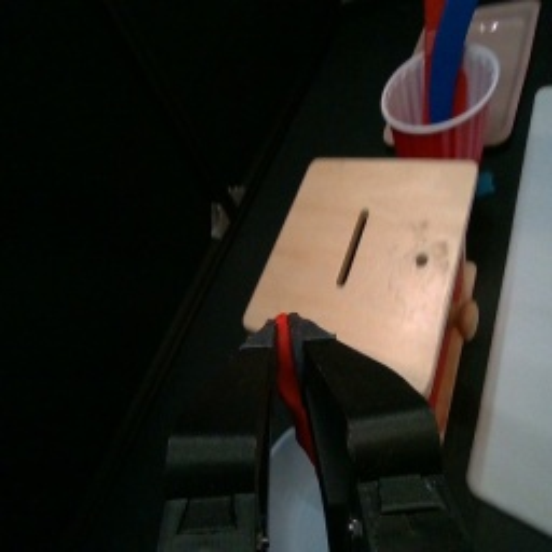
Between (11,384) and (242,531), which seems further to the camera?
(11,384)

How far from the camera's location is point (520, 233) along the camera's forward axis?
1.013 feet

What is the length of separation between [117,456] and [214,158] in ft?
1.10

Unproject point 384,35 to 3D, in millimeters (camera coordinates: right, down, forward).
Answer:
(183, -304, 562)

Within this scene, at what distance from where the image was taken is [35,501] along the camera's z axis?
39.6 centimetres

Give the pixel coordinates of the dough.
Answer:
(287, 361)

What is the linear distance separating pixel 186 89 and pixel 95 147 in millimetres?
135

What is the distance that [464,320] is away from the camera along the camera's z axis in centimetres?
28.4

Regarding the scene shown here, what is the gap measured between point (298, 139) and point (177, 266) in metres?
0.25

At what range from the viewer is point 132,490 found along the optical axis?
41.2 cm

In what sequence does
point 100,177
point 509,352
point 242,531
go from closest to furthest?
point 242,531 < point 509,352 < point 100,177

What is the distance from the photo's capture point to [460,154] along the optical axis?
305mm

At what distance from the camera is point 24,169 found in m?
0.34

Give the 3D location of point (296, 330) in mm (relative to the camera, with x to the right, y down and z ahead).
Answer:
(8, 15, 126)

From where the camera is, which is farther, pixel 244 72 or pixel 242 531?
pixel 244 72

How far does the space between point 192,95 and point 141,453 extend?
364 mm

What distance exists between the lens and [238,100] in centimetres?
51.8

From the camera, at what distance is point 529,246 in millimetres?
301
